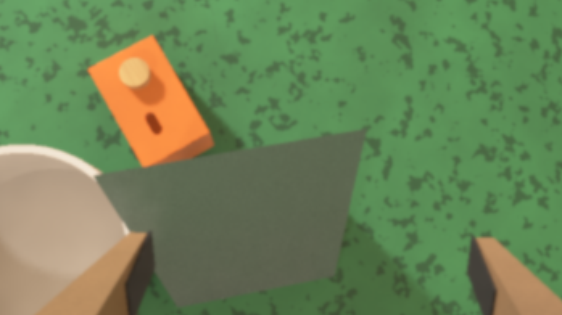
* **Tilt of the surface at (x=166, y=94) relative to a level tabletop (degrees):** 0
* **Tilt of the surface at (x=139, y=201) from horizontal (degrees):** 71
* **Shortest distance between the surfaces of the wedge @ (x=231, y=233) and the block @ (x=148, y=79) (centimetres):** 2
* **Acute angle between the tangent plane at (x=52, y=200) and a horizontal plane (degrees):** 0
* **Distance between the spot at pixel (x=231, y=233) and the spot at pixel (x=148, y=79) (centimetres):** 11
